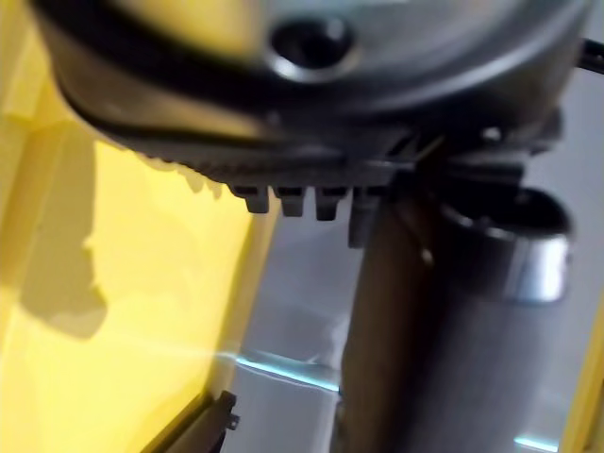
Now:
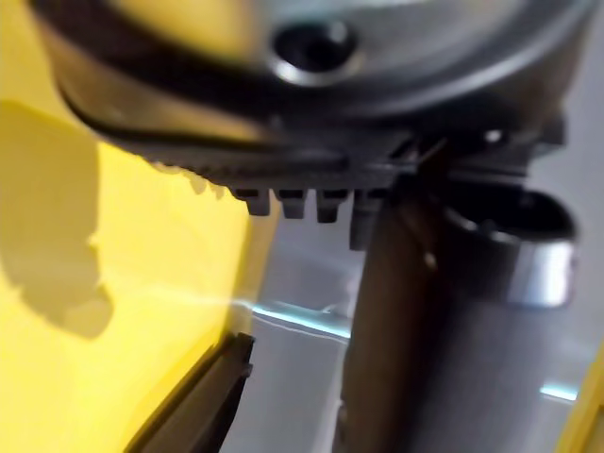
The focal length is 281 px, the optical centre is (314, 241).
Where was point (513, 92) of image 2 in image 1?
on the gripper
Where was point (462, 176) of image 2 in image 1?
on the gripper
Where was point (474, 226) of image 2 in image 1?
on the gripper
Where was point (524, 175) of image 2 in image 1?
on the gripper
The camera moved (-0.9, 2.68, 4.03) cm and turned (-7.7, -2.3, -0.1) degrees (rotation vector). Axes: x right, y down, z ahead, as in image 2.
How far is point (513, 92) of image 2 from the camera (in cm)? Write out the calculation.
Same point in image 1: it moves with the camera, so can't triangulate
Depth ≈ 4.4 cm
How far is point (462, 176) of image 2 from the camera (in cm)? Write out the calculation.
Same point in image 1: it moves with the camera, so can't triangulate
Depth ≈ 5.1 cm
